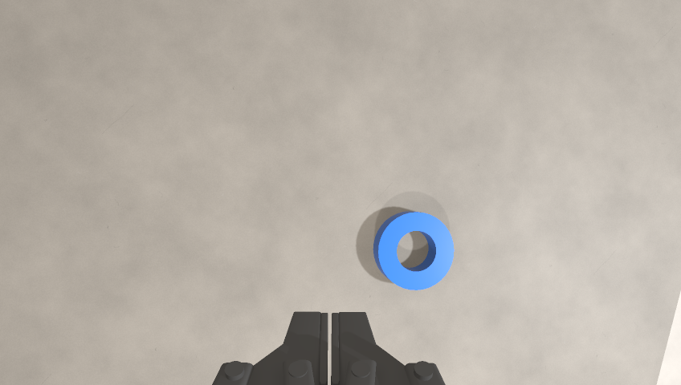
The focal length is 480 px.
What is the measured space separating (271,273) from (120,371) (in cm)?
13.4

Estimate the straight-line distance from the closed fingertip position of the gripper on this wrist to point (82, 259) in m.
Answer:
0.289

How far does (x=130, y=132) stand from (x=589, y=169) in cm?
38.1

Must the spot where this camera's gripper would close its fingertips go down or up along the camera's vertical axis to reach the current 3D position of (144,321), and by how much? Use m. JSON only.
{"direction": "down", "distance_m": 0.054}

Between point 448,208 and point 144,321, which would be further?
point 448,208

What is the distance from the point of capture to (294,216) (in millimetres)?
380

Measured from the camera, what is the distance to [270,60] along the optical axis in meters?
0.377

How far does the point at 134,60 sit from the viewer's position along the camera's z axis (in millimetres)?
363

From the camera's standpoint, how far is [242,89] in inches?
14.74

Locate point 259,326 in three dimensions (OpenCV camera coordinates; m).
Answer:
(-0.064, 0.105, 0.377)

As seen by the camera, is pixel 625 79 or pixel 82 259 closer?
pixel 82 259

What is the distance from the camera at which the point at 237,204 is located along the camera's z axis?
0.374 meters

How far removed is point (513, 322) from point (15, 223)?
1.310 ft

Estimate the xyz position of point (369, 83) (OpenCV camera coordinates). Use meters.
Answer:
(0.024, -0.088, 0.389)

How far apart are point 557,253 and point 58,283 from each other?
40.1 centimetres

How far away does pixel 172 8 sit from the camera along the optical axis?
36.7cm

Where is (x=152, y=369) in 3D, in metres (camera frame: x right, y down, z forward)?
(-0.143, 0.135, 0.366)

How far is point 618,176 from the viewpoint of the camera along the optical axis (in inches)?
16.53

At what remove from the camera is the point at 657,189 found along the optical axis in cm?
42.5

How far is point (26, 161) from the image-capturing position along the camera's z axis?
1.157 ft

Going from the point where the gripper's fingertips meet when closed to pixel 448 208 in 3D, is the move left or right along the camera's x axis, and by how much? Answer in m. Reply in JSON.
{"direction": "right", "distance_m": 0.093}

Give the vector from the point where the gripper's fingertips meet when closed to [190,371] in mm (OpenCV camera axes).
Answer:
(-112, 95, 229)

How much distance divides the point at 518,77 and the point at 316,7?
0.179 meters

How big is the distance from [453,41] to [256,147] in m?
0.185

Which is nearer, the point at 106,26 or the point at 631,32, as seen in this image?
the point at 106,26
